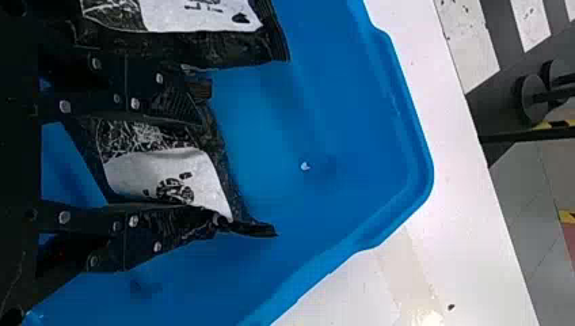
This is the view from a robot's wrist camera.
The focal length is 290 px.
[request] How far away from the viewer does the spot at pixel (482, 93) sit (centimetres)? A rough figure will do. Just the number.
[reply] 155
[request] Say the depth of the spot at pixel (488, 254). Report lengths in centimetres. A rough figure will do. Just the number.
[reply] 34
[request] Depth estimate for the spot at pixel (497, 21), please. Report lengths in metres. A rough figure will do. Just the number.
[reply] 1.62
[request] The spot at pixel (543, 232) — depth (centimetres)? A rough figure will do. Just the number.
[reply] 177
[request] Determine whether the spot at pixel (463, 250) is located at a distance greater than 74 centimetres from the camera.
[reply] No.
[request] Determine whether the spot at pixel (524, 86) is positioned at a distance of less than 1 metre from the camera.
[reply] No.
